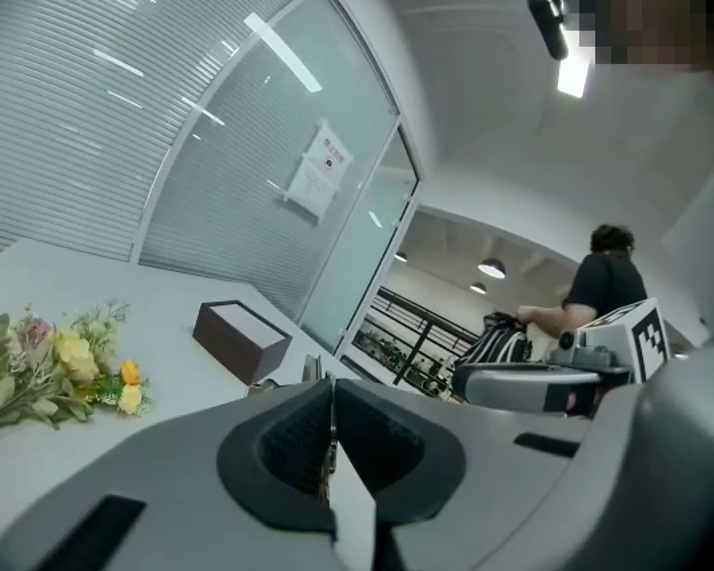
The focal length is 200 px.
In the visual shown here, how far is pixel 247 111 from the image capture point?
1.955 feet

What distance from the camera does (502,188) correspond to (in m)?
2.050

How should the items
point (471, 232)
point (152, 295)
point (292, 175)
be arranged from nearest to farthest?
1. point (152, 295)
2. point (292, 175)
3. point (471, 232)

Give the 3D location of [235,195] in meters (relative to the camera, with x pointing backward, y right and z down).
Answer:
(-0.736, -0.519, -0.396)

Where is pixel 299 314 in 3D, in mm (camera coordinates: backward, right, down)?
(-1462, -428, 218)

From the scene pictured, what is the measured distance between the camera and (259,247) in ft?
3.131

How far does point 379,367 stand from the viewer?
285.3cm

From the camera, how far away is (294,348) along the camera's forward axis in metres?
0.614

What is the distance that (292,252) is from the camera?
1163mm

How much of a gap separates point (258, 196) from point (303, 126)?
1.446 feet

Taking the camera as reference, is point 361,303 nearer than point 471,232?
Yes

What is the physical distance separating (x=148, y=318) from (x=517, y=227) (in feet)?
9.439

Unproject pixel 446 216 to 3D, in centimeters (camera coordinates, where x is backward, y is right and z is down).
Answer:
(-239.7, 113.4, -85.4)

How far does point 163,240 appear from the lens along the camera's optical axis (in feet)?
1.831

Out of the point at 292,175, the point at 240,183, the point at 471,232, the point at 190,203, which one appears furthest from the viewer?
the point at 471,232

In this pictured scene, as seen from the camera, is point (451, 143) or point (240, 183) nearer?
point (240, 183)

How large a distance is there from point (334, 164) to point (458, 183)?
6.280 feet

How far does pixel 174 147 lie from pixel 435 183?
266.7cm

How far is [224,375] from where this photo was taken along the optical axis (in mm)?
349

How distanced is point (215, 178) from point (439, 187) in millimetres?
2491

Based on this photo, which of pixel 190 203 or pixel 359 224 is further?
pixel 359 224

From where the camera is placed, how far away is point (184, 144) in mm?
479

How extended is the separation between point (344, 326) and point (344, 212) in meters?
1.368
